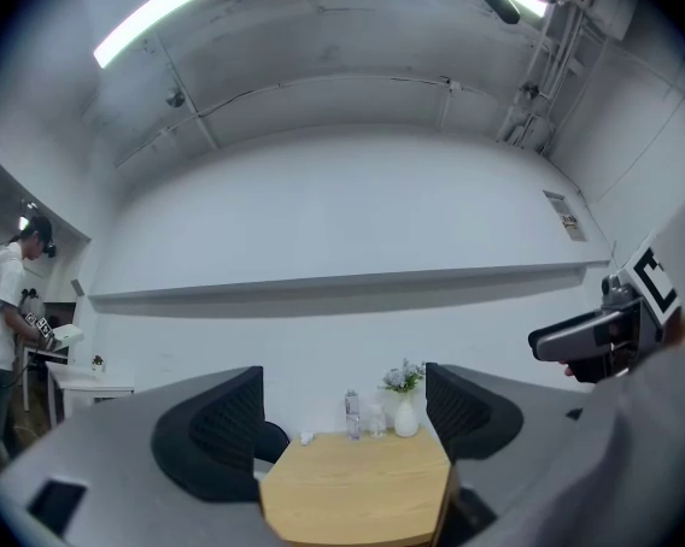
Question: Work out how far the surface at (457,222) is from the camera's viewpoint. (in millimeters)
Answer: 934 mm

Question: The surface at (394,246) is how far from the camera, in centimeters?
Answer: 88.8 cm

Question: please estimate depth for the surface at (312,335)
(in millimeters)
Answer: 900 mm

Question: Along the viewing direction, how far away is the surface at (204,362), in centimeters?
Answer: 85.9 cm

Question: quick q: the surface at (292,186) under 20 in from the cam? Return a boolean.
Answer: False

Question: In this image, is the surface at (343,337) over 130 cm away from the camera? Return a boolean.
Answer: False

